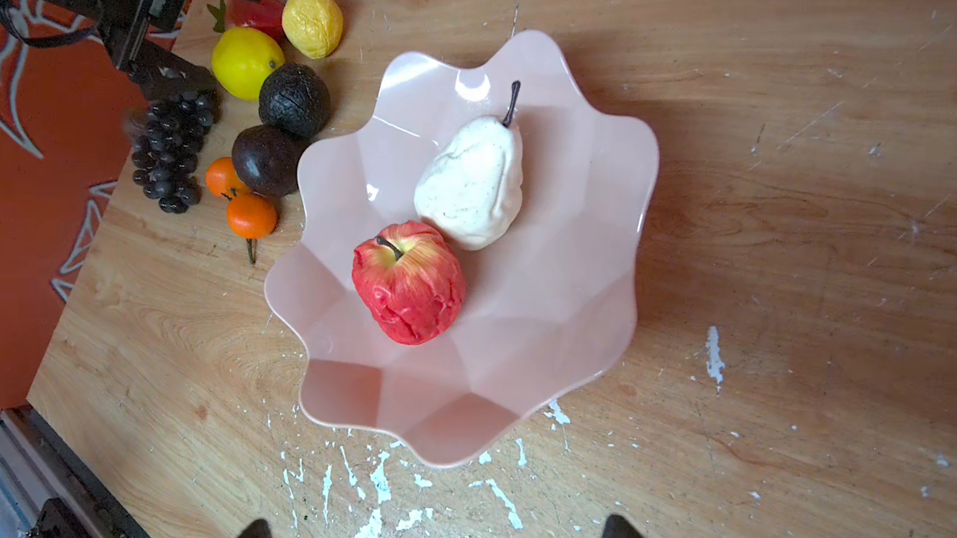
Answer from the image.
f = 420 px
### Compared with the red apple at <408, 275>, does the small orange at <223, 183> need the focus ring turned more toward infinity?
yes

### If this photo were cut into a left photo and a right photo, which one, right or left, would the yellow lemon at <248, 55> mostly fit into?
left

### If the rule is 'grab the small orange at <223, 183> unless it is closer to the camera than the red apple', should the small orange at <223, 183> be grabbed?
yes

### Which side of the photo, bottom or top, should a crop start from so that the yellow lemon disappears before the red apple?
top

### If the two objects switched spots, which would shift right in the camera's view, the small orange at <223, 183> or the red apple?
the small orange

### Does nudging the red apple on its right side, as the camera sees it, move it farther or closer, relative to the small orange at <223, 183>?
closer

